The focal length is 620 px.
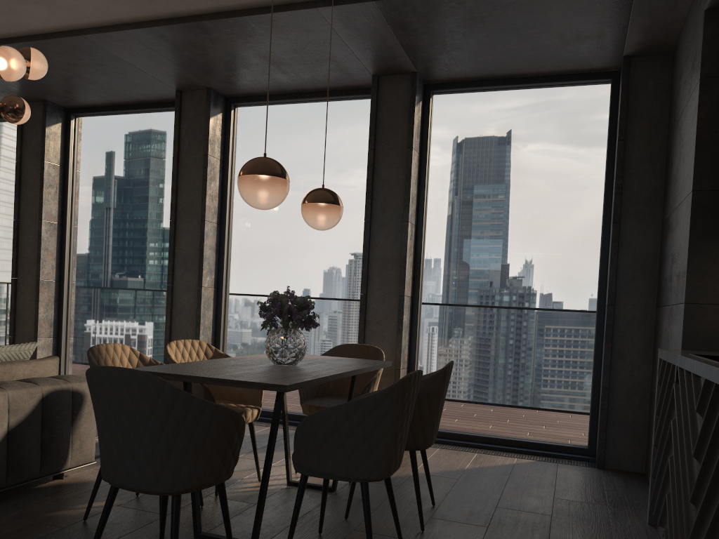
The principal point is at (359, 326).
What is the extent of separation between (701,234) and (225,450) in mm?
2690

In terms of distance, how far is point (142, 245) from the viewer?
6226 millimetres

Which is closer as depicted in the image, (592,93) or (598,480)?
(598,480)

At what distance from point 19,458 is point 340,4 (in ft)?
10.7

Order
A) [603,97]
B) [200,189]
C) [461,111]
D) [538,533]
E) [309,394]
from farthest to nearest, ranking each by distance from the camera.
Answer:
[200,189], [461,111], [603,97], [309,394], [538,533]

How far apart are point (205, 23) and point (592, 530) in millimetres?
4056

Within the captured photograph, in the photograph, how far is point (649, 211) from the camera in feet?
14.6

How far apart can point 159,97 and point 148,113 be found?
28 centimetres

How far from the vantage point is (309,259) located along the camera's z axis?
18.5 ft

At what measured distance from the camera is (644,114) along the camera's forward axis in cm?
447

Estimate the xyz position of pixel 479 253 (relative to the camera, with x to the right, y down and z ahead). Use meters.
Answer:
(0.99, -0.60, 5.13)

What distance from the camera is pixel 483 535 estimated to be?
10.0 feet

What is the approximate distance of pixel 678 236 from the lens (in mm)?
3662

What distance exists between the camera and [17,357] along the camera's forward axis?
3.54 meters

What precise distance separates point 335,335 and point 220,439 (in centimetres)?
330

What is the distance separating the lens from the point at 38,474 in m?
3.33

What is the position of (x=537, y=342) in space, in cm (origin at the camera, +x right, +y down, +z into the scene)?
(143, 13, 499)

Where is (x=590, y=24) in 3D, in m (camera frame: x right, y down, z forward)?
(1.50, -1.96, 4.03)

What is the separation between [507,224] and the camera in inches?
199

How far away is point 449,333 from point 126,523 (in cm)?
306

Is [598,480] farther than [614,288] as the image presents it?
No

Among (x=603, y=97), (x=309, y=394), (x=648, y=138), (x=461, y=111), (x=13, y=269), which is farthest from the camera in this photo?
(x=13, y=269)

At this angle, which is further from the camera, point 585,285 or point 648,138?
point 585,285
